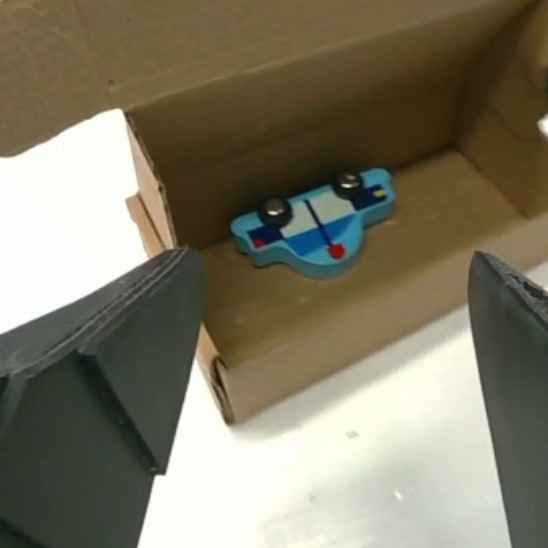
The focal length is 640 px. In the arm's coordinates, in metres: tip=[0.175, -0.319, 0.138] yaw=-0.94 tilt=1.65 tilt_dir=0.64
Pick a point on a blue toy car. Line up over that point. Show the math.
Blue toy car: pixel (311, 231)
Where the gripper would land: (327, 465)
Error right in the picture ≈ -0.013 m
Error up in the picture ≈ 0.104 m
Picture right, in the arm's axes = (cos(yaw), sin(yaw)) = (cos(-0.94), sin(-0.94)) = (0.590, -0.808)
Picture up, in the arm's axes = (-sin(yaw), cos(yaw)) = (0.808, 0.590)
Move = error right * picture right + error up * picture up = -0.013 * (0.590, -0.808) + 0.104 * (0.808, 0.590) = (0.076, 0.072) m
Goal = tip + move = (0.175, -0.319) + (0.076, 0.072) = (0.251, -0.247) m
Distance to move = sqrt(0.076^2 + 0.072^2) = 0.105 m
Lined up before moving (within 0.02 m)? 0.105 >= 0.02, so no
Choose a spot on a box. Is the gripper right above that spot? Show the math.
Box: pixel (290, 42)
Where the gripper would land: (327, 465)
Error right in the picture ≈ -0.017 m
Error up in the picture ≈ 0.085 m
Picture right, in the arm's axes = (cos(yaw), sin(yaw)) = (cos(-0.94), sin(-0.94)) = (0.590, -0.808)
Picture up, in the arm's axes = (-sin(yaw), cos(yaw)) = (0.808, 0.590)
Move = error right * picture right + error up * picture up = -0.017 * (0.590, -0.808) + 0.085 * (0.808, 0.590) = (0.059, 0.064) m
Goal = tip + move = (0.175, -0.319) + (0.059, 0.064) = (0.234, -0.255) m
Distance to move = sqrt(0.059^2 + 0.064^2) = 0.087 m
Lined up (within 0.02 m)? 0.087 >= 0.02, so no
